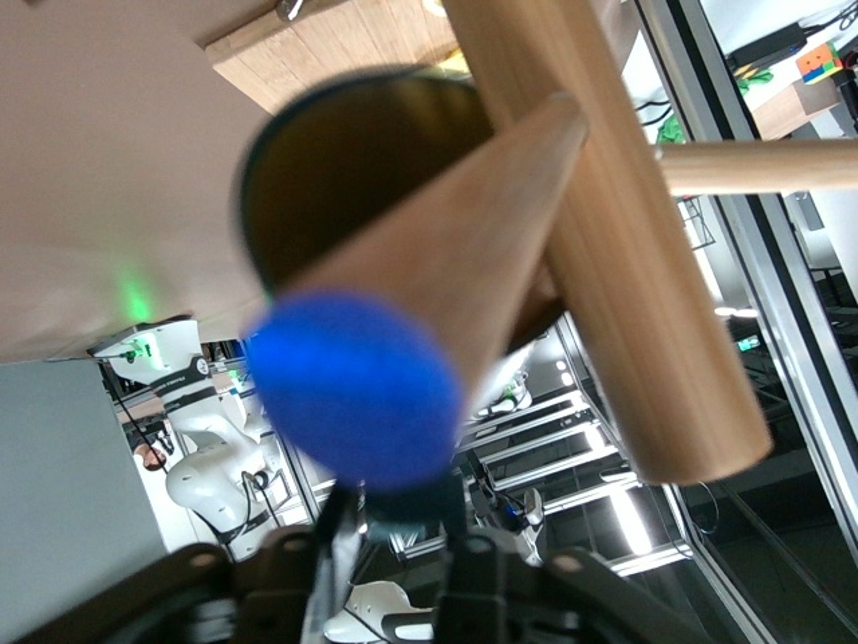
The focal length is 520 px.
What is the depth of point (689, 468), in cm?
8.4
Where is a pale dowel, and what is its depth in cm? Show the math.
Position in the image: (626, 274)
Edge pixels: (548, 253), (672, 202)
Size in the image = sqrt((672 - 548)^2 + (253 - 202)^2) = 134 px
True size ≈ 2.2 cm
Distance from the camera = focal length * true size / size in the image = 520 * 2.2 / 134 = 8.5 cm
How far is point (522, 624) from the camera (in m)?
0.107
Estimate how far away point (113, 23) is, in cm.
31.2
